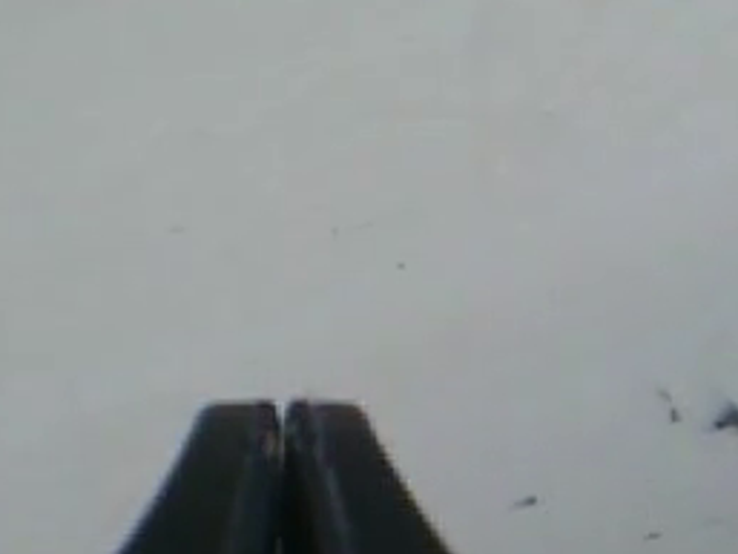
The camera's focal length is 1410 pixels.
(1) how far away is the spot at pixel (58, 495) from the camera in this shot
Solution: 33.8cm
(2) 20cm — is the spot at pixel (254, 136) closer than that to the camera? Write 1 for yes and 0 for no.
Solution: 0
(3) Please report the distance between the lens and the spot at pixel (300, 400).
Solution: 34.4cm
(4) Is the spot at pixel (351, 466) more remote from the camera than the spot at pixel (15, 47)? Write 1 for yes and 0 for no.
Solution: 0
